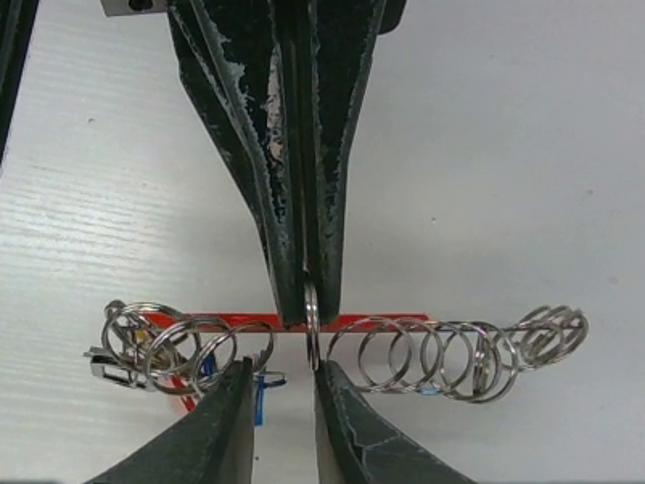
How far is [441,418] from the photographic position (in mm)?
266

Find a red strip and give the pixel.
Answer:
[269,319]

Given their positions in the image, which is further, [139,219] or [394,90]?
[394,90]

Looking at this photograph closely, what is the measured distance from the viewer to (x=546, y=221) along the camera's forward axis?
30.0cm

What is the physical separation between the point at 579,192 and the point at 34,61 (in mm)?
257

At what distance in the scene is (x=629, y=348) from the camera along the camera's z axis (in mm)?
290

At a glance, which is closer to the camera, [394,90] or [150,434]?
[150,434]

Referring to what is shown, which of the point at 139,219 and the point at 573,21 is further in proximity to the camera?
the point at 573,21

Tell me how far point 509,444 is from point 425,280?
80 millimetres

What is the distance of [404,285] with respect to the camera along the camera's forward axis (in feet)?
0.916

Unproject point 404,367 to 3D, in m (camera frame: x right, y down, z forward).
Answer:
(0.035, 0.053, 0.264)

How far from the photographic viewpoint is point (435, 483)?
0.246 ft

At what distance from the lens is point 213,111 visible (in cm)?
16.2

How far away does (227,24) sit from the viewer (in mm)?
113

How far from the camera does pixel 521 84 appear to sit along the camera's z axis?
317 millimetres

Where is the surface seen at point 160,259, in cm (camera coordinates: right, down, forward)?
(-6.9, 0.8, 26.3)

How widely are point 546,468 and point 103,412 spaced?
0.189 m

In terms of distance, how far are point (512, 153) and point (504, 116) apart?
0.019m
